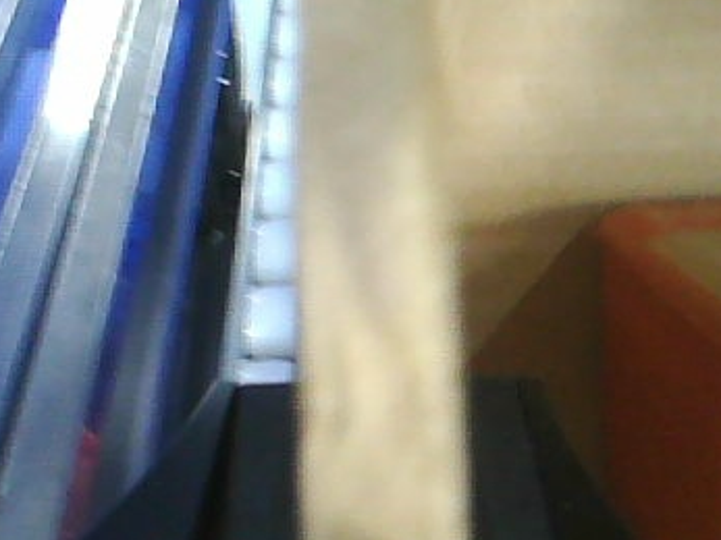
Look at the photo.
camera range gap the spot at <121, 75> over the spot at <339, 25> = 437 mm
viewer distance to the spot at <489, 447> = 93 mm
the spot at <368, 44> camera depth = 71 mm
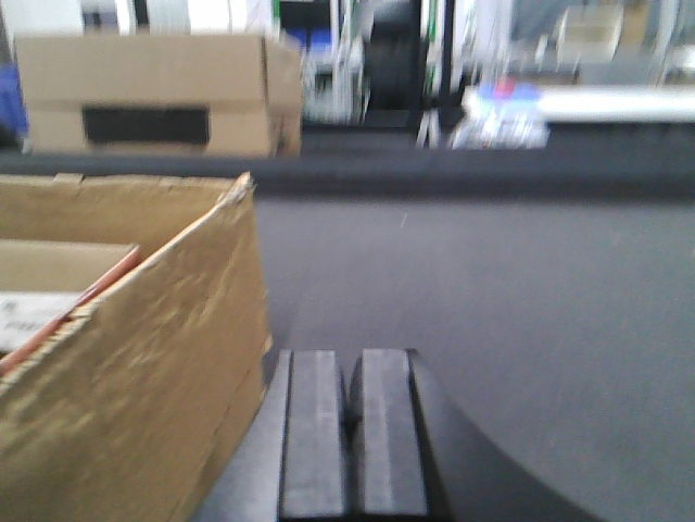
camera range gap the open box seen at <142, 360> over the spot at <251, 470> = 181 mm
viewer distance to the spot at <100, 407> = 224 mm
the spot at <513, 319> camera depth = 586 mm
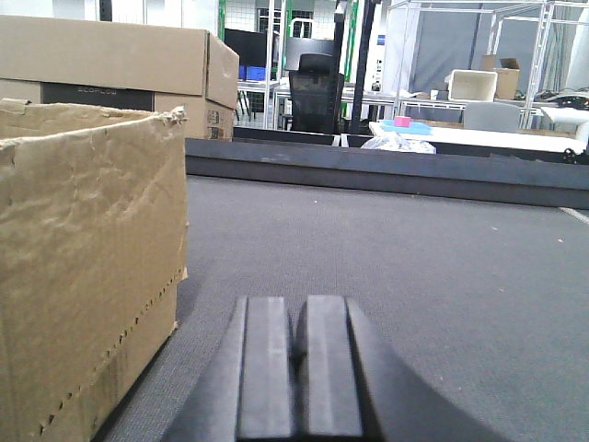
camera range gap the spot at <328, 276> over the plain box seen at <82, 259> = 301 mm
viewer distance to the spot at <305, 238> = 669 mm
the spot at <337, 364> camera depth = 86 mm
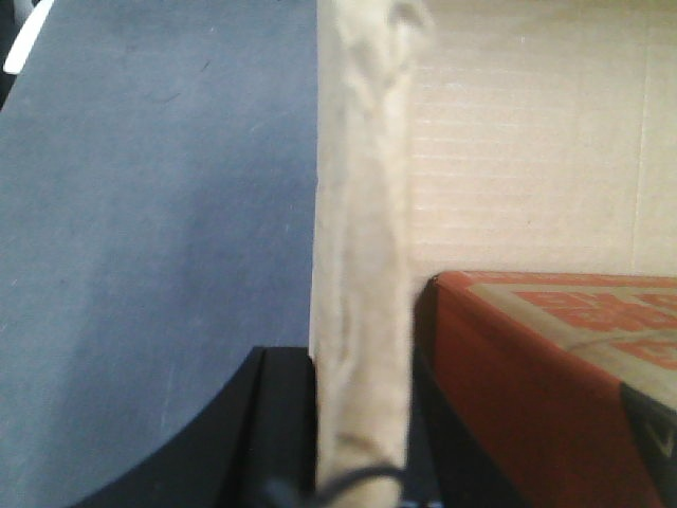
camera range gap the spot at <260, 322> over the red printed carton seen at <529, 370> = 334 mm
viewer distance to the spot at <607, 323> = 167 mm
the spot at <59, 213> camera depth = 537 mm
